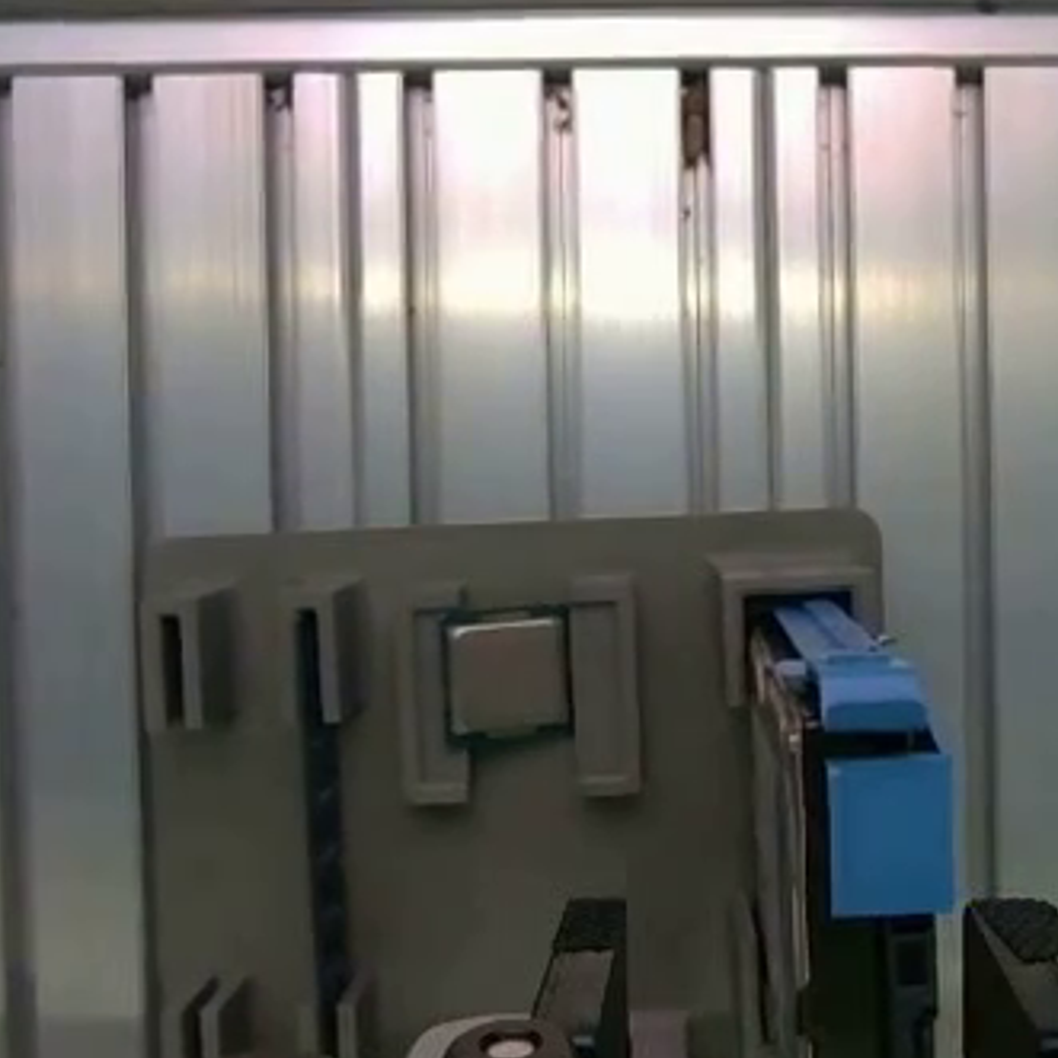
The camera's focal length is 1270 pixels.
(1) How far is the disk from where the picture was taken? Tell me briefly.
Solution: Roughly 21 cm.
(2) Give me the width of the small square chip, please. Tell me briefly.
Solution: About 3 cm across.
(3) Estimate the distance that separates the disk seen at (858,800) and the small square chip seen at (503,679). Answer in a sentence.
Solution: They're about 16 cm apart.
